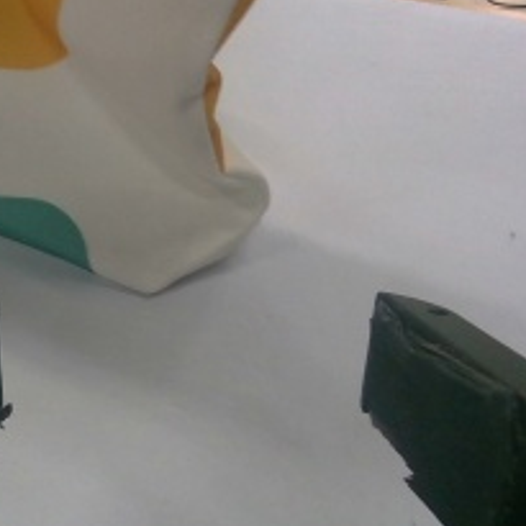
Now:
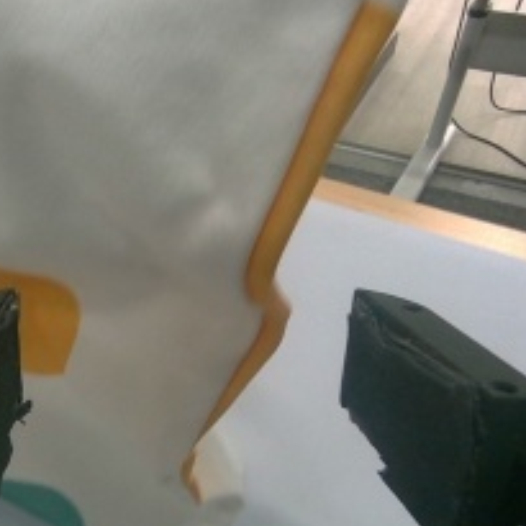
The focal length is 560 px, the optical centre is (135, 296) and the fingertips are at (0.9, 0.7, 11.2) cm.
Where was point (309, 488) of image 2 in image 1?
[334, 215]
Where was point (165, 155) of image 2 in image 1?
out of view
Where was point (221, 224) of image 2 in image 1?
out of view
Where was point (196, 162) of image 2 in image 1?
out of view
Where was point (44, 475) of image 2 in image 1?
[35, 190]
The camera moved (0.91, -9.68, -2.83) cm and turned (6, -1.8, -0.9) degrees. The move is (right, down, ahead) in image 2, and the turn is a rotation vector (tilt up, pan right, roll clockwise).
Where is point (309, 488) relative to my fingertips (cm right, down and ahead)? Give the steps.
In image 1: (334, 215)
Lens distortion: small
Corrected for the turn = (334, 215) rotated by (-6, 1.8, 0.9) degrees = (353, 277)
Shift in y = 277 − 488 = -211 px
Pixels from centre = 277 − 296 = -19 px
Depth = (focal length × move down − pixels from centre × move ahead) ÷ shift = (560 × (-9.68) − (-19) × (-2.83)) ÷ (-211) = (-5420.8 − 53.77) ÷ (-211) = -5474.57 ÷ (-211) = 25.9 cm
Right of the camera = (x − centre x) × depth ÷ focal length = (309 − 135) × 25.9 ÷ 560 = 8.0 cm
Down from the camera = (y − centre y) × depth ÷ focal length = (488 − 296) × 25.9 ÷ 560 = 8.9 cm
Offset = (right, down, depth) − fingertips = (8.0, 8.9, 25.9) − (0.9, 0.7, 11.2) = (7.1, 8.2, 14.7) cm
Between the fingers? no
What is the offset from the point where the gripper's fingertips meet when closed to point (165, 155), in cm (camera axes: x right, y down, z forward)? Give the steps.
In image 1: out of view, so can't triangulate
Depth ≈ 12.3 cm
Right of the camera = (x − centre x) × depth ÷ focal length = (165 − 135) × 12.3 ÷ 560 = 0.7 cm
Down from the camera = (y − centre y) × depth ÷ focal length = (155 − 296) × 12.3 ÷ 560 = -3.1 cm
Offset = (right, down, depth) − fingertips = (0.7, -3.1, 12.3) − (0.9, 0.7, 11.2) = (-0.2, -3.8, 1.1) cm
Between the fingers? no
